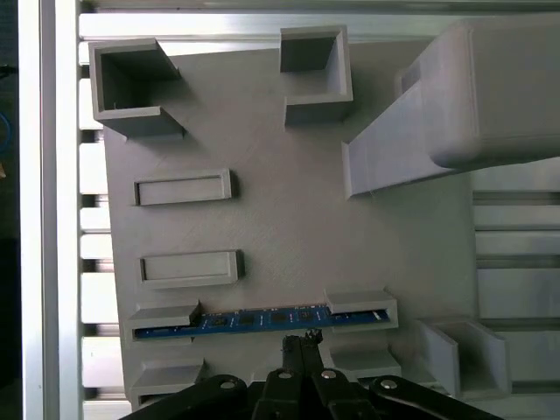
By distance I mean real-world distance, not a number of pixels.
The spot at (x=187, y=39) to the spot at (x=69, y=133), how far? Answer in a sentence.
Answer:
Taking depth into account, the spot at (x=187, y=39) and the spot at (x=69, y=133) are 93 mm apart.
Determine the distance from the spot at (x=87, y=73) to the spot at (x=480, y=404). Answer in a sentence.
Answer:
A straight line from the spot at (x=87, y=73) to the spot at (x=480, y=404) would be 324 mm long.
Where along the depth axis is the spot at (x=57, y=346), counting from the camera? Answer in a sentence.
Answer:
Relative to the camera, the spot at (x=57, y=346) sits at a depth of 213 mm.
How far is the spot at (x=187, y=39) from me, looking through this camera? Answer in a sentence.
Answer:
Looking through the camera, the spot at (x=187, y=39) is about 212 mm away.
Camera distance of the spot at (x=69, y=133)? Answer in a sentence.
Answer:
From the lens, the spot at (x=69, y=133) is about 211 mm away.
